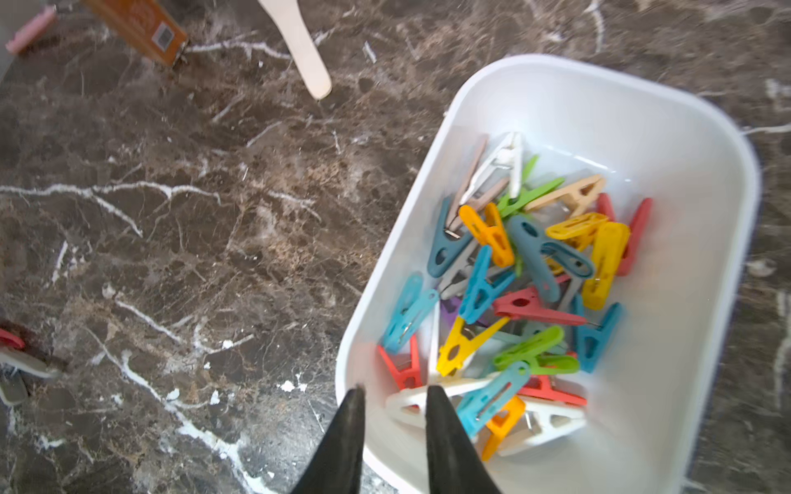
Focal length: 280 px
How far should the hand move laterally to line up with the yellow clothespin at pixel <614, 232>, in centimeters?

Right 13.9 cm.

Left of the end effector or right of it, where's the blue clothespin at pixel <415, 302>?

Right.

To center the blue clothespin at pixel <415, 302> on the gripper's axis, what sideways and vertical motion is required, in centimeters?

Right 1.4 cm / down 3.1 cm.

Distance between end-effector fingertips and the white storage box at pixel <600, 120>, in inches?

8.3 in.

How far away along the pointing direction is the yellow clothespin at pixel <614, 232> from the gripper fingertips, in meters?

0.100 m.

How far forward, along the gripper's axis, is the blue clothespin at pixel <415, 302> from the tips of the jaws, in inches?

3.7 in.

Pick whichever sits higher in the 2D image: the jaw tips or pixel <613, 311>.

Pixel <613, 311>.

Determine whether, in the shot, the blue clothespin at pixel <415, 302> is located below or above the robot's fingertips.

Above.

